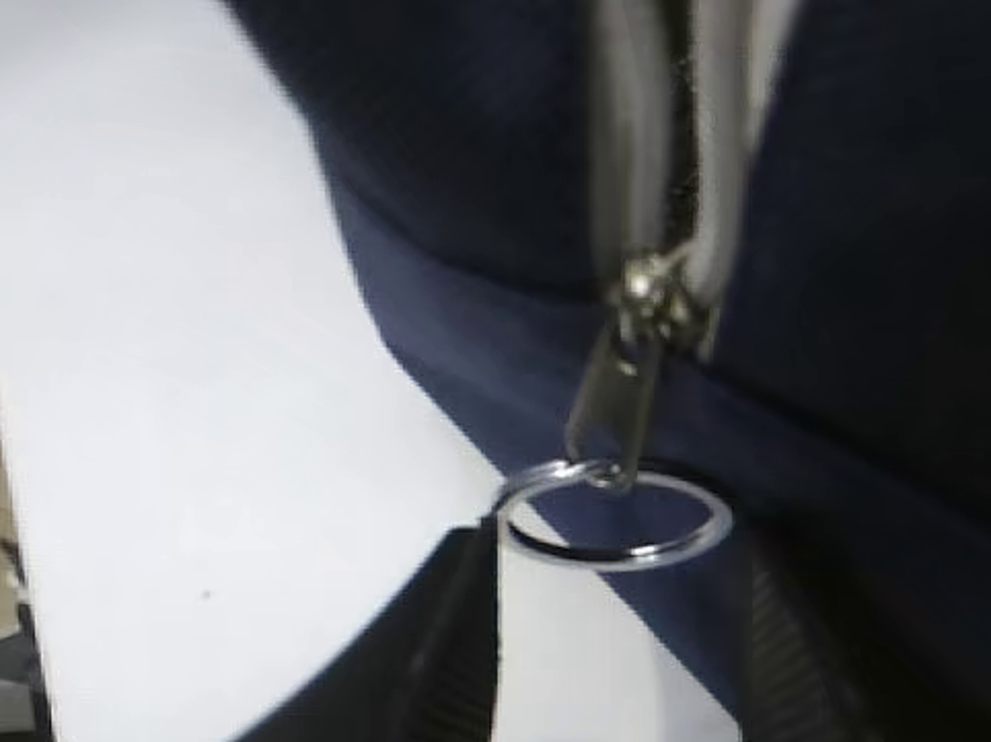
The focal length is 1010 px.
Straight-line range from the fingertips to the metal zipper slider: 1.7in.
